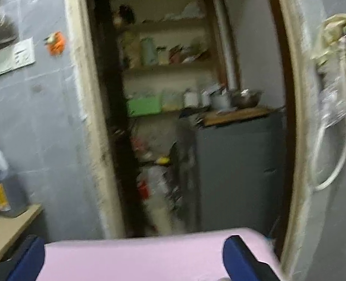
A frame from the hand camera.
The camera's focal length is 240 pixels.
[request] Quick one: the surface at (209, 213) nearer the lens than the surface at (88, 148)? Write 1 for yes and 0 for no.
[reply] 0
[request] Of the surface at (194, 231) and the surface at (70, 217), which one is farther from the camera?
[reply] surface at (194, 231)
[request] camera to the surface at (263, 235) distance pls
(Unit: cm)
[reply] 123.8
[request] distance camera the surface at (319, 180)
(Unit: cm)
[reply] 74.4
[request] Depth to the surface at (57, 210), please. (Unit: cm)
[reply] 69.7
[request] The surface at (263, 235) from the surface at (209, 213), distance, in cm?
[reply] 40.8
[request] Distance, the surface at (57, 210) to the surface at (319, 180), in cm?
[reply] 94.8
